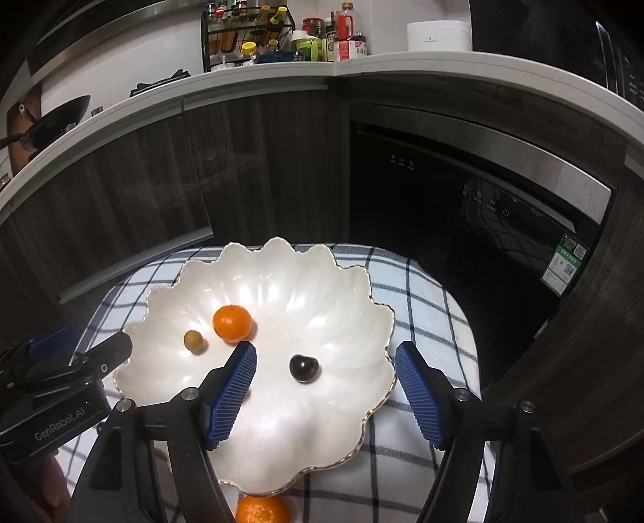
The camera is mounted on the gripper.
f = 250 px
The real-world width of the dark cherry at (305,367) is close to 2.9 cm.
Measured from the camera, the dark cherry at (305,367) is 22.6 cm away.
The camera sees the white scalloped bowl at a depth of 29.9 cm.
